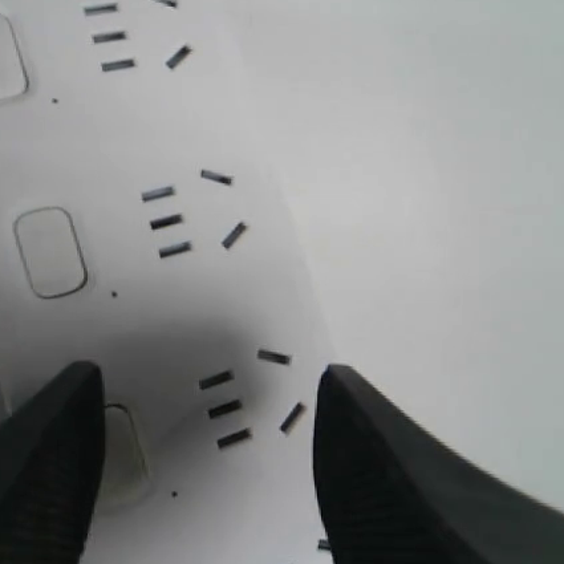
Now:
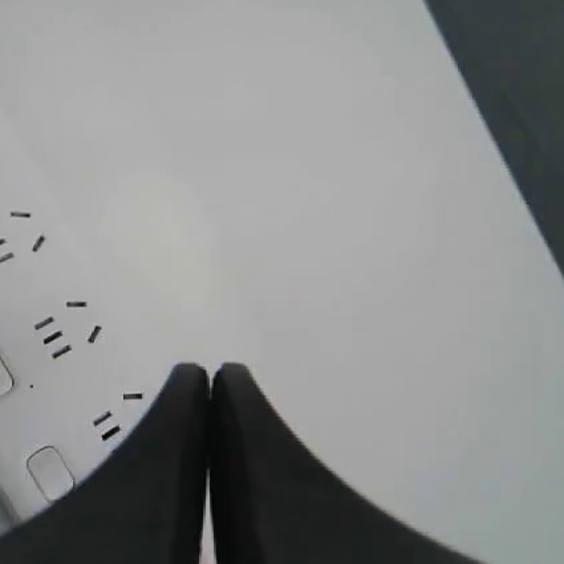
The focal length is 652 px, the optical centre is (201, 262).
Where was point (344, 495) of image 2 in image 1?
on the gripper
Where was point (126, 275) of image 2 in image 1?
[337, 297]
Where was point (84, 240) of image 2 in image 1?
[287, 228]
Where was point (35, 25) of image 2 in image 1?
out of view
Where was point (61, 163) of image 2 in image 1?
[281, 94]
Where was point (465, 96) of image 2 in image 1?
out of view
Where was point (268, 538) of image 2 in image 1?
on the gripper
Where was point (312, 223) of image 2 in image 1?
out of view
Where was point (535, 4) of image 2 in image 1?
out of view
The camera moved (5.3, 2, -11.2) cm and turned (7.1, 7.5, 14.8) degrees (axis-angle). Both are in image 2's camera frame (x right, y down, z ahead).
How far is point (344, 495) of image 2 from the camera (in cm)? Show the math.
Match in image 1: it moves with the camera, so can't triangulate
Estimated depth ≈ 7.4 cm
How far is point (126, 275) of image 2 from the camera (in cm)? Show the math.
Match in image 1: (337, 297)
Lens distortion: small
Without the rotation = (337, 297) rotated by (-7.1, -7.5, -14.8) degrees = (266, 352)
Shift in x = 266 − 126 = 140 px
Pixels from centre = 266 − 201 = 65 px
Depth = (focal length × move right − pixels from centre × move ahead) / shift = (652 × 5.3 − 65 × (-11.2)) / 140 = (3455.6 − (-728)) / 140 = 4183.6 / 140 = 29.9 cm
